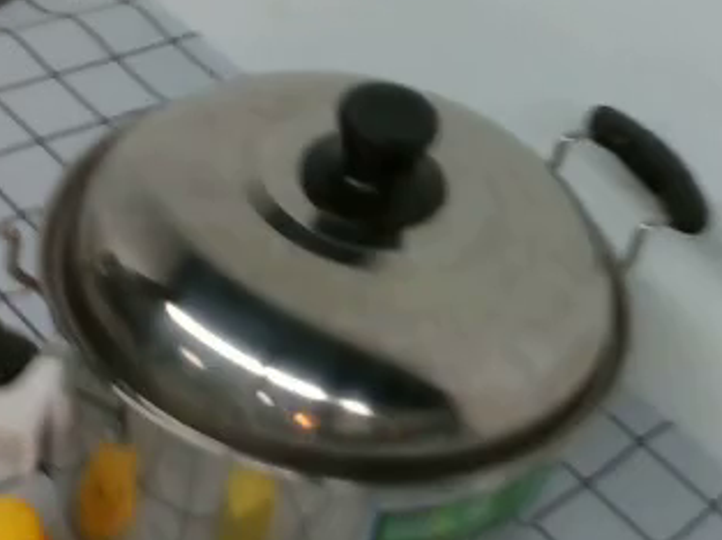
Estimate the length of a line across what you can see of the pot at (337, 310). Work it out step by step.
Actual size ≈ 29.5 cm
Edges: (54, 476), (699, 191)
Size in pixels = sqrt((699 - 54)^2 + (476 - 191)^2) = 705 px
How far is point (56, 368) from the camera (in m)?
0.594
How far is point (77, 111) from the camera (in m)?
0.781
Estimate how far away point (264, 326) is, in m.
0.460
